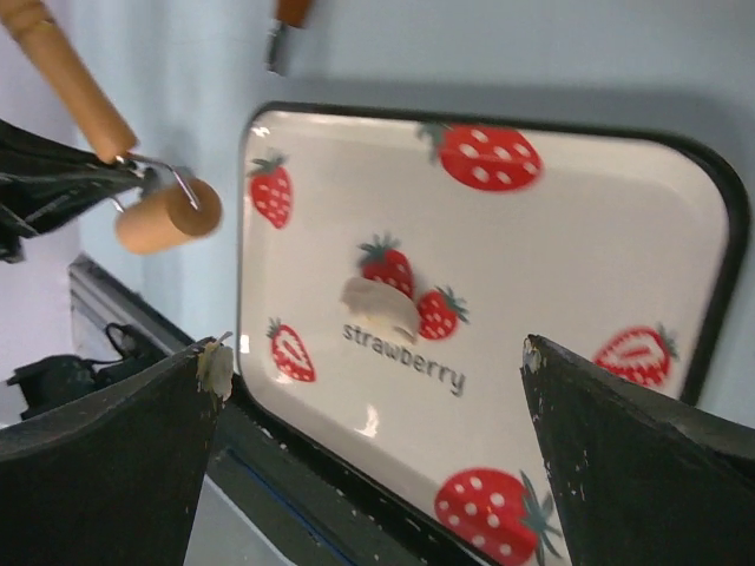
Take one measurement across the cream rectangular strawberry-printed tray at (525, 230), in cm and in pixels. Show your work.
Physical size ~ 26.2 cm
Opposite edges: (458, 535), (497, 127)
Apparent size = sqrt((497 - 458)**2 + (535 - 127)**2) = 410 px
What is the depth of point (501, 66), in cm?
27.8
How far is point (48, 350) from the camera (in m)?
0.83
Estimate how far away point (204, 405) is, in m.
0.13
